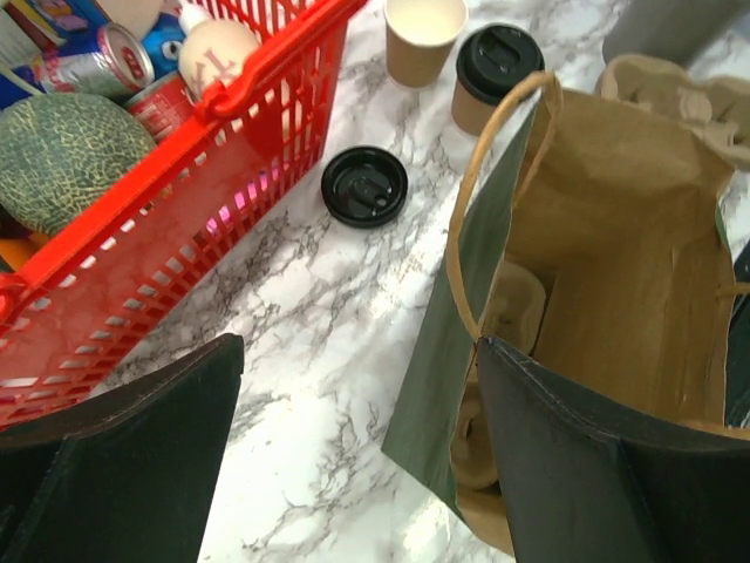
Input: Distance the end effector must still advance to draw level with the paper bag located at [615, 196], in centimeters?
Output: 14.8 centimeters
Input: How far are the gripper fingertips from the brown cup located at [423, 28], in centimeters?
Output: 44.8 centimeters
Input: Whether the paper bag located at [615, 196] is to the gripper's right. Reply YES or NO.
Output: YES
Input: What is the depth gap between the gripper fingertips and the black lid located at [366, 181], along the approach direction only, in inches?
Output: 12.7 inches
